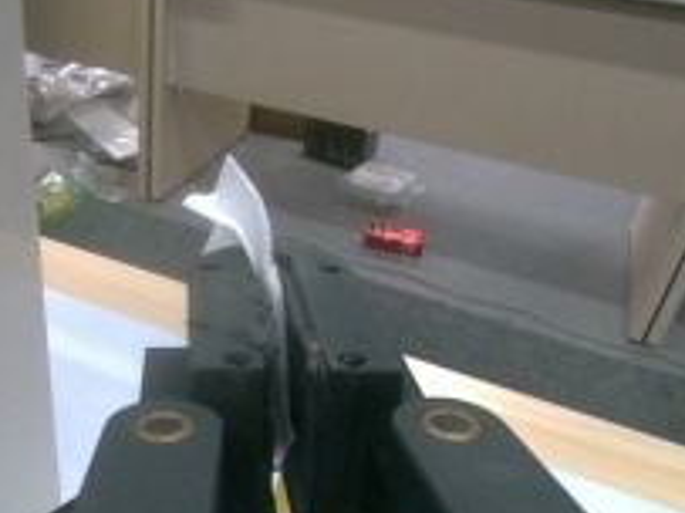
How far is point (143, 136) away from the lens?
1.712 meters

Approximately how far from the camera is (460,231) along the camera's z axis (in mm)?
1918

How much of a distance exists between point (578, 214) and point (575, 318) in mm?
504

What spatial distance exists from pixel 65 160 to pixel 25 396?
6.088 feet

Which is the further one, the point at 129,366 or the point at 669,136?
the point at 669,136

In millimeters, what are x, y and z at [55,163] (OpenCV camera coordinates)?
(-787, -257, 1914)

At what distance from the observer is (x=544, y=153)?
1.498 metres

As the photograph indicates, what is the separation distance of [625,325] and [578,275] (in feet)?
0.609

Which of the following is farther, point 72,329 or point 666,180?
point 666,180

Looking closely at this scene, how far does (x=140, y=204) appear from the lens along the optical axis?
5.884 ft

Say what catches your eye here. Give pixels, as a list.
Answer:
- tea bag (248, 227)

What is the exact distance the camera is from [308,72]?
1543 millimetres

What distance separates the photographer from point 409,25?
1435 mm

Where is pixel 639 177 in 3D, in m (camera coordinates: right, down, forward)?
(0.530, -0.146, 1.479)

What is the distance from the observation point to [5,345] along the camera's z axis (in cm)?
21.8

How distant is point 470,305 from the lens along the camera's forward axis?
1.653 m

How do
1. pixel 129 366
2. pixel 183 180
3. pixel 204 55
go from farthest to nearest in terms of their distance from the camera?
pixel 183 180 > pixel 204 55 > pixel 129 366

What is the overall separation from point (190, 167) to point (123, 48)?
1.272 ft
